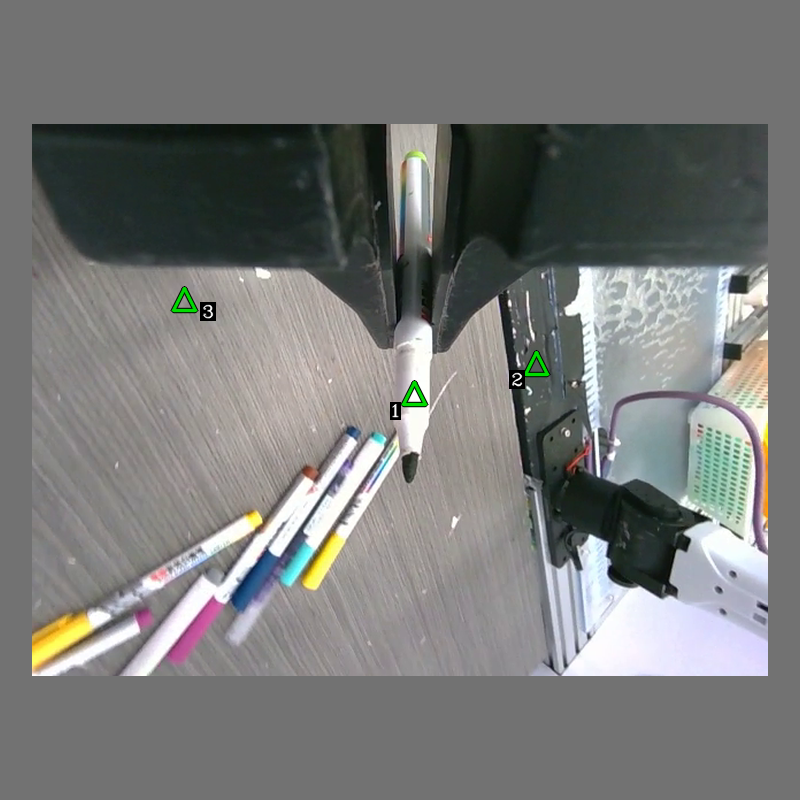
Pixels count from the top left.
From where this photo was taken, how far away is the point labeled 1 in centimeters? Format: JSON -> {"estimate_cm": 11.0}
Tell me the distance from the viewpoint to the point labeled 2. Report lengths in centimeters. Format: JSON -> {"estimate_cm": 44.4}
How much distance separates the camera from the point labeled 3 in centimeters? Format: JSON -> {"estimate_cm": 24.0}
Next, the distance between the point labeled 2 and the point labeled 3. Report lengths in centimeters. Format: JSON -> {"estimate_cm": 32.0}
